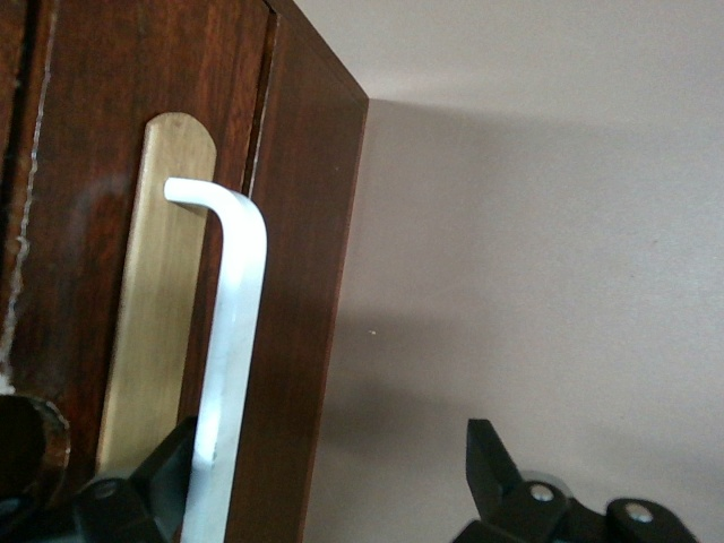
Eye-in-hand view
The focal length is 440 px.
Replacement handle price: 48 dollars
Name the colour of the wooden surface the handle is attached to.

Dark reddish brown

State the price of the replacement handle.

48 dollars

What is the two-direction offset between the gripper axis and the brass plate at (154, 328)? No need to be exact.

left 2 inches, up 2 inches

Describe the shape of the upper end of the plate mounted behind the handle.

The upper end of the plate is rounded.

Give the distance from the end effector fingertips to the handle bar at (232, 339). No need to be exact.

about 3 inches

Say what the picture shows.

A silver handle on a brass-coloured plate is fixed to dark wood beside a plain pale wall, with black gripper parts at the bottom edge.

